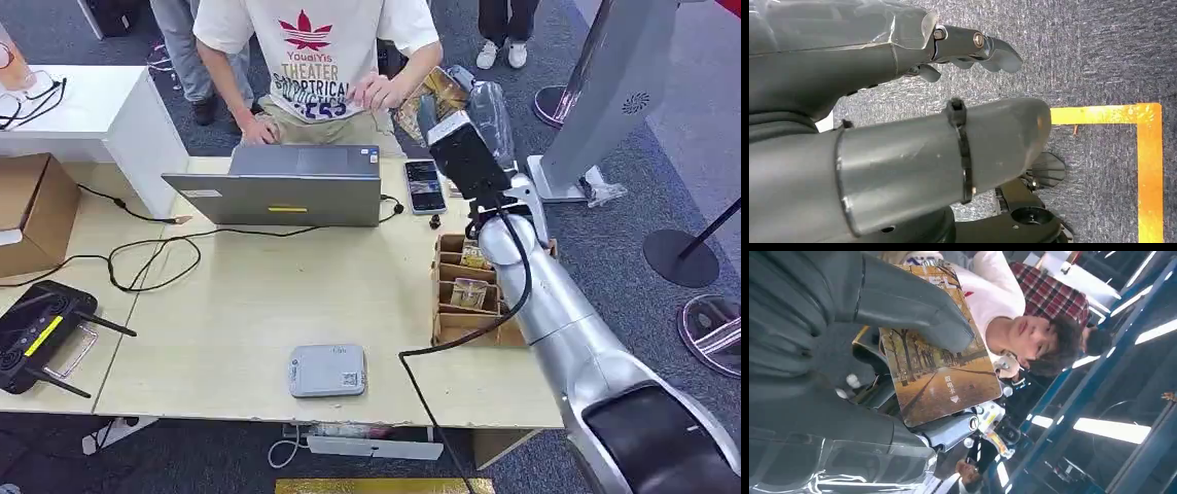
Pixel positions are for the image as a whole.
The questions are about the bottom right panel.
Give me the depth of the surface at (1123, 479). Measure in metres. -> Roughly 1.647 m.
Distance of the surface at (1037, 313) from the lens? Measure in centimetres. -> Roughly 146.3 cm.
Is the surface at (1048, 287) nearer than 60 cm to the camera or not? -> No.
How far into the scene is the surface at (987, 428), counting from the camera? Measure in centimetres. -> Roughly 192.8 cm.
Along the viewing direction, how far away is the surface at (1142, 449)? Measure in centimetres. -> Roughly 165.0 cm.
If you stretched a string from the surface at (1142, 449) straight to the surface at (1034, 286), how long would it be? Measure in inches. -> Roughly 58.3 in.
